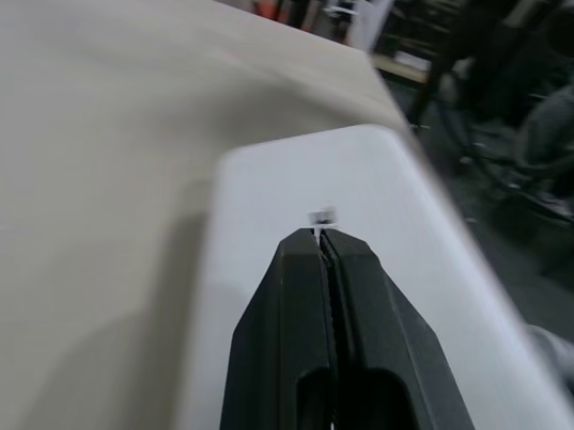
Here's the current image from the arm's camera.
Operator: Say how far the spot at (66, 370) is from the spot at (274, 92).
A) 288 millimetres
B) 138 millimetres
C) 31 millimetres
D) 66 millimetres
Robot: A
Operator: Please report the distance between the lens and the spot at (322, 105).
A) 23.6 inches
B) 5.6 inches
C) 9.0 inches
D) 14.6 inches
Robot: D
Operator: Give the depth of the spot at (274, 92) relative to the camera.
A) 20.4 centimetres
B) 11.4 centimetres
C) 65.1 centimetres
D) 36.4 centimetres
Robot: D
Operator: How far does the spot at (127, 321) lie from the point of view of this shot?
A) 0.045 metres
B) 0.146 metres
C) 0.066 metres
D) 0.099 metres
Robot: B
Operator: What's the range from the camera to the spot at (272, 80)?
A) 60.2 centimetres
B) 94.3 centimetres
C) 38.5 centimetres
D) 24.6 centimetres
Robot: C
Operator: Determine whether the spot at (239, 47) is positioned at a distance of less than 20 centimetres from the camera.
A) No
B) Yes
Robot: A
